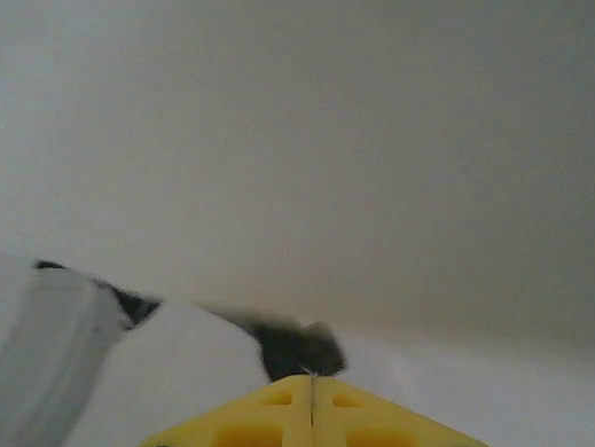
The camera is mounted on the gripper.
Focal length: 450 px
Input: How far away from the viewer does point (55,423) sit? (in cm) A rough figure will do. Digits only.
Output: 17
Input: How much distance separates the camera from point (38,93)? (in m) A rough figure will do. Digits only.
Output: 0.24
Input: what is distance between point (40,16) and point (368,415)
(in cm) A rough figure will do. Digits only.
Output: 29
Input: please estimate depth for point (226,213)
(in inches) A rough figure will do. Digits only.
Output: 11
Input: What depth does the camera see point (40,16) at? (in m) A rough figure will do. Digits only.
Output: 0.26
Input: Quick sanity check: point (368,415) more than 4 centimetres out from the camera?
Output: yes
